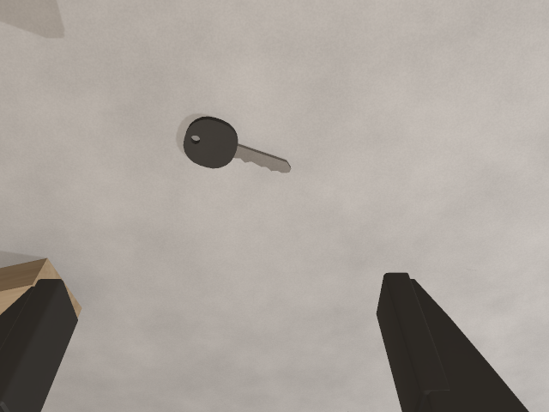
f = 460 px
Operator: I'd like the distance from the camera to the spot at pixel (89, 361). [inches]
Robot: Looks like 10.9 inches.
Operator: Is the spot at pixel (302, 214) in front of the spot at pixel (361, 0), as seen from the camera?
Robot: No.
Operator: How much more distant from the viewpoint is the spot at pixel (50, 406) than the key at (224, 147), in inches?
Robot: Something like 4.2 inches.
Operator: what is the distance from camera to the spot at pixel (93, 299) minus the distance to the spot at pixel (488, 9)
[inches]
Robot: Roughly 3.0 inches farther from the camera.
